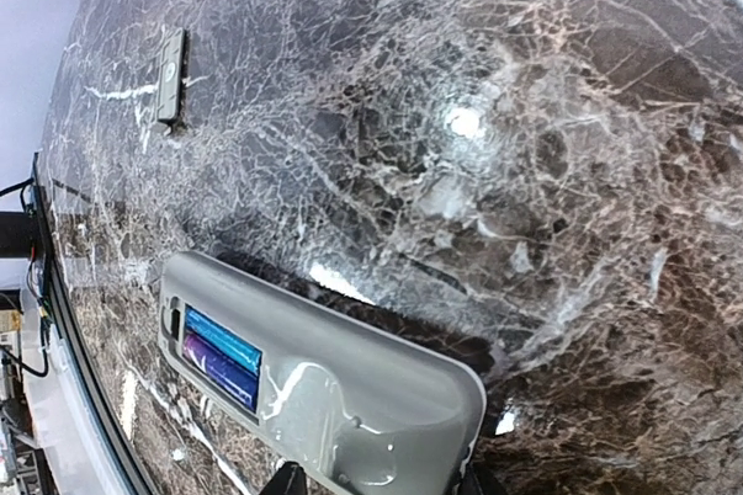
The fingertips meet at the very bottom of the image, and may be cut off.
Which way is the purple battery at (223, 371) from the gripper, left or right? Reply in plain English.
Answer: To center on the purple battery at (223, 371), the arm must translate left.
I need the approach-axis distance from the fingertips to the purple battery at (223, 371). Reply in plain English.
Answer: Projected onto the approach axis, the distance from the fingertips to the purple battery at (223, 371) comes to 36 millimetres.
